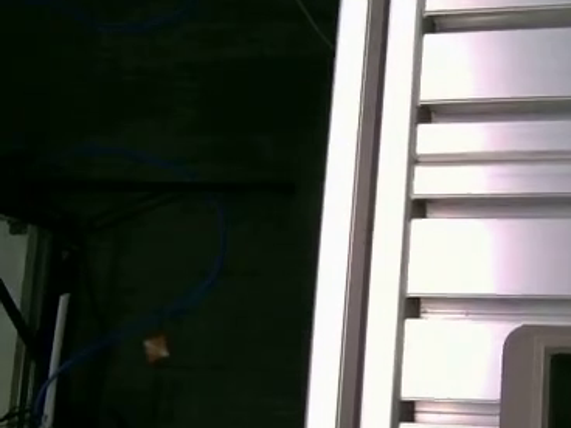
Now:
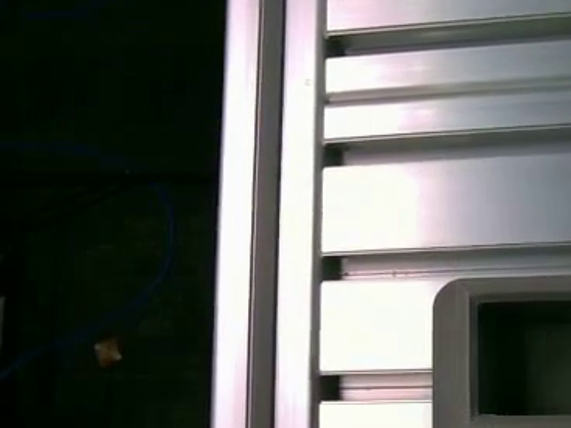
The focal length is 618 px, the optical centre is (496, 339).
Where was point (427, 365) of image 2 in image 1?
[495, 397]
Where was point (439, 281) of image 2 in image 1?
[508, 324]
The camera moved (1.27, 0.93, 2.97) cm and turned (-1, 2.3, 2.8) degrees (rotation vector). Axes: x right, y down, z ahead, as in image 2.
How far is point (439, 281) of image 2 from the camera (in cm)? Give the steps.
Same point in image 1: (508, 324)
Lens distortion: small
Without the rotation = (508, 324) rotated by (1, -2.3, -2.8) degrees = (482, 313)
Shift in x = 482 - 439 = 43 px
Pixels from centre = 482 - 496 = -14 px
Depth = (focal length * move right - pixels from centre * move ahead) / shift = (618 * 1.27 - (-14) * 2.97) / 43 = (784.86 - (-41.58)) / 43 = 826.44 / 43 = 19.2 cm
